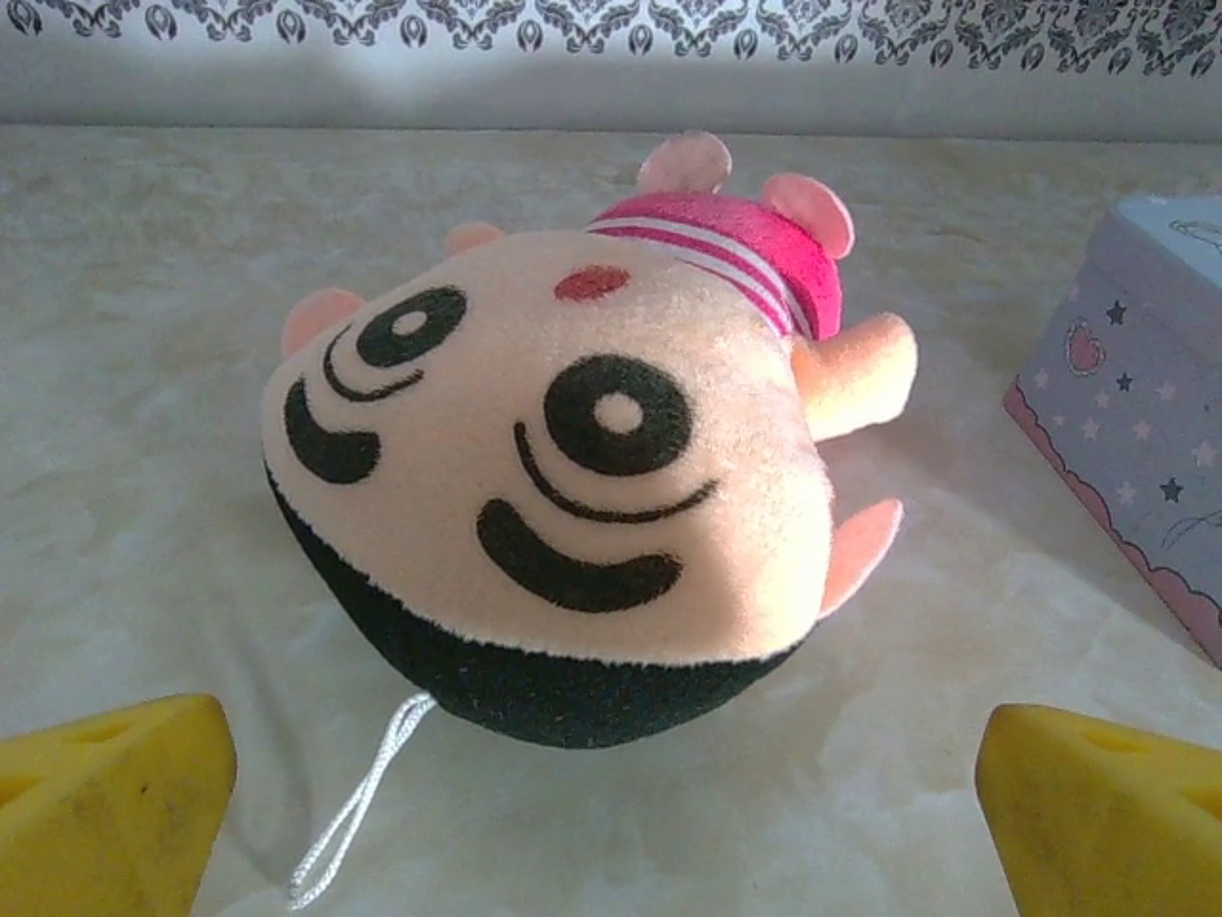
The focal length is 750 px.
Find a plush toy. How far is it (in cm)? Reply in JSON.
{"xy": [573, 459], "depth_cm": 11.6}
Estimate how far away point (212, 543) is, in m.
0.20
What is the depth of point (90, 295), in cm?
27.4
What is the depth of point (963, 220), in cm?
37.3
